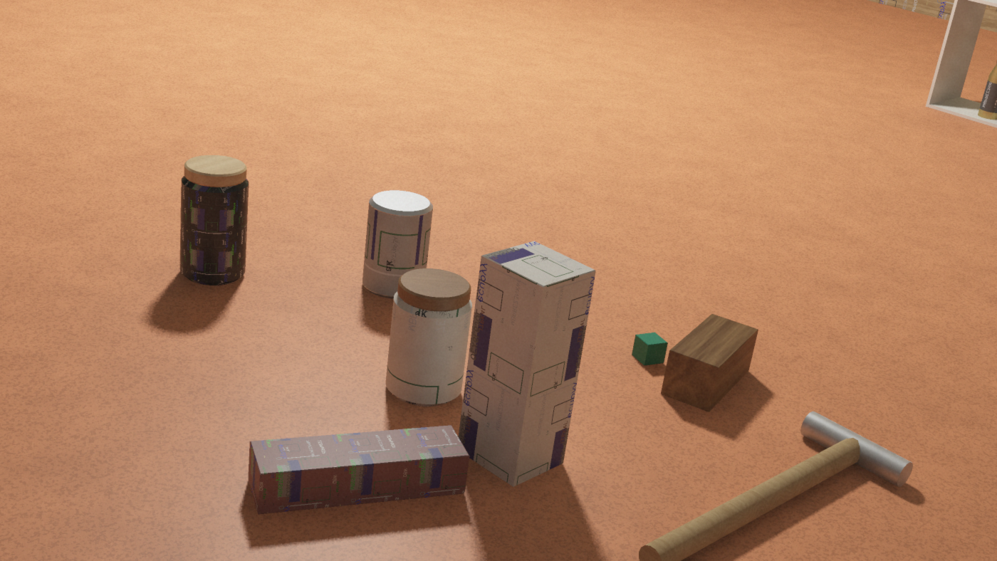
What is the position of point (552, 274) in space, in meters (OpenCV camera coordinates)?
(0.045, -0.005, 1.015)

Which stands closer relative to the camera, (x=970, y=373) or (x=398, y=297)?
(x=398, y=297)

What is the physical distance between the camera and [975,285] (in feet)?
5.474

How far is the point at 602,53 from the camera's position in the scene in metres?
2.723

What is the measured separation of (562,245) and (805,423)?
0.506m

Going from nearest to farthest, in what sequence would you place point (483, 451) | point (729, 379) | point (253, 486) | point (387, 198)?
point (253, 486) < point (483, 451) < point (729, 379) < point (387, 198)

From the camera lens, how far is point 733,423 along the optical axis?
1.225 meters

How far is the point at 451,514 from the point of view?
3.350 feet

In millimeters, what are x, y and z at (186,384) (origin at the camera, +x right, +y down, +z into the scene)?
(-302, 101, 1164)

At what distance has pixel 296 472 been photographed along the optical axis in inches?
38.67

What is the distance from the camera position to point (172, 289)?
1.350 m

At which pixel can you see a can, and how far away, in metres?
[395,239], 1.364 metres

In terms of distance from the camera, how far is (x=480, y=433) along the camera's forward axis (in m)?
1.086

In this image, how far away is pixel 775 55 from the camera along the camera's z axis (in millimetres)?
2931

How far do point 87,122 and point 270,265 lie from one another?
58.3 centimetres

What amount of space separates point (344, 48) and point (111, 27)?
0.461m

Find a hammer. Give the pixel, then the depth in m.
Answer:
(782, 488), 1.081 m

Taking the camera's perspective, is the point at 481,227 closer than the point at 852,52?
Yes

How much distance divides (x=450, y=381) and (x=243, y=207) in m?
0.349
